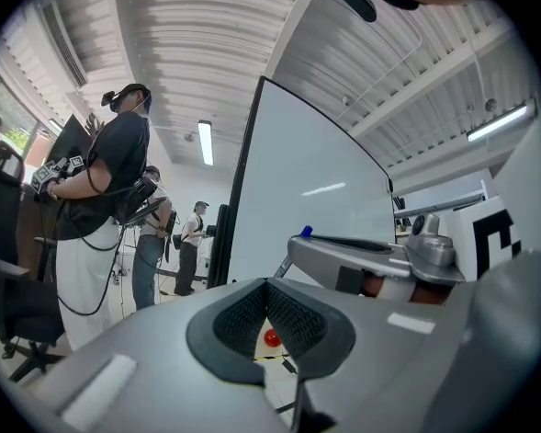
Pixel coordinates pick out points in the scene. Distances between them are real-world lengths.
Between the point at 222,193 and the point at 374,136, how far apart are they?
3400mm

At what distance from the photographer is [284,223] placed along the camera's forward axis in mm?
362

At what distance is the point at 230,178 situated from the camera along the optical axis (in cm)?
347.6

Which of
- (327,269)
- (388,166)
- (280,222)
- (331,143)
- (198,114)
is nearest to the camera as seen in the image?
(327,269)

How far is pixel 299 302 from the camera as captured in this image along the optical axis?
0.073 meters

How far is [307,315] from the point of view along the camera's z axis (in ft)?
0.221

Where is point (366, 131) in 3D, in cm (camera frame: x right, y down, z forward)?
(140.9, -122.2, 162.2)

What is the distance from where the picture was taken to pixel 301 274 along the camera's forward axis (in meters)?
0.359

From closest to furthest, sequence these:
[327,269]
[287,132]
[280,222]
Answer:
[327,269] < [280,222] < [287,132]

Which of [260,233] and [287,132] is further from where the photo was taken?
[287,132]

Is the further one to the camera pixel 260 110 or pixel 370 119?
pixel 370 119

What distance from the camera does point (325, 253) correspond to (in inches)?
3.70

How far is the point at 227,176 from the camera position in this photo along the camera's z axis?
11.323ft

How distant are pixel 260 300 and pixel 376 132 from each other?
2.768 meters

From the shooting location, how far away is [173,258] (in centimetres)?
274.6

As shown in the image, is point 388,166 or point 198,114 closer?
point 198,114

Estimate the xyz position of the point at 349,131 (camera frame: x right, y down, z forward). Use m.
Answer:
(1.268, -1.332, 1.843)

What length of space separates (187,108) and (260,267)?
2.507 m

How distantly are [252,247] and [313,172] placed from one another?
1.069 feet

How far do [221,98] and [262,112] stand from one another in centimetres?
181.7

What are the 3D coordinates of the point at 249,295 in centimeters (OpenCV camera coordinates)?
(-1.4, 5.3, 8.5)

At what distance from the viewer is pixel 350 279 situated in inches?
2.99

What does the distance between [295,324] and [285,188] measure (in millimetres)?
341
